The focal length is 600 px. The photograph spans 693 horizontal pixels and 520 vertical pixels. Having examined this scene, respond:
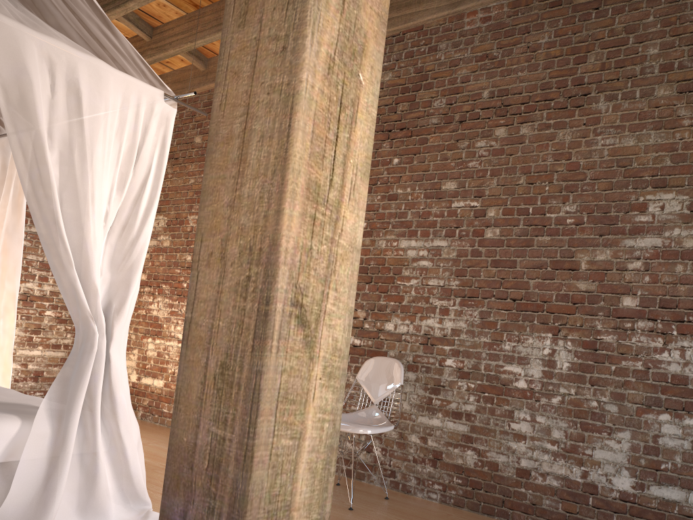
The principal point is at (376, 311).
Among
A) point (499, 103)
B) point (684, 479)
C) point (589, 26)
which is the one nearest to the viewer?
point (684, 479)

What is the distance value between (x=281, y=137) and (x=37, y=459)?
6.73 ft

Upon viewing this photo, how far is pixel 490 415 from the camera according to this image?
373 centimetres

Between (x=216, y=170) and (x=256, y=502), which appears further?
(x=216, y=170)

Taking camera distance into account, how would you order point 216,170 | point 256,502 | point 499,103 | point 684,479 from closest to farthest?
point 256,502 → point 216,170 → point 684,479 → point 499,103

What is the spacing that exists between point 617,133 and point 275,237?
2.87 m

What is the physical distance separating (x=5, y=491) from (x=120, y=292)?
965 mm

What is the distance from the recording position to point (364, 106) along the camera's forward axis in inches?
57.2

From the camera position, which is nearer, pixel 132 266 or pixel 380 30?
pixel 380 30

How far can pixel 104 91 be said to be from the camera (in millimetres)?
2644

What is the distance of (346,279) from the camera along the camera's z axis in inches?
56.7

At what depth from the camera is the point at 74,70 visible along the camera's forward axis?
2.54 m

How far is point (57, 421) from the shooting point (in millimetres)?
2662

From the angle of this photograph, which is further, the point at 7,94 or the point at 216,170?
the point at 7,94

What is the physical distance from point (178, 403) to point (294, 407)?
11.2 inches

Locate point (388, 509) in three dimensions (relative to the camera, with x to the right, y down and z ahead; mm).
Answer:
(81, 1191, 3594)

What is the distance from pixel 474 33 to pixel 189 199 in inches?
118

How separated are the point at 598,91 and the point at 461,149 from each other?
3.01 ft

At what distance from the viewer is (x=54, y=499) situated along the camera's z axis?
2.48 meters

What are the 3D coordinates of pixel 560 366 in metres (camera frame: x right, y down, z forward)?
(1.08, 0.32, 3.51)

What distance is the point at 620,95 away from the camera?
348cm

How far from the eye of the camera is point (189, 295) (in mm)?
1398

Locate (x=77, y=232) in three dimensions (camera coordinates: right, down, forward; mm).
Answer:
(-1322, -349, 2638)
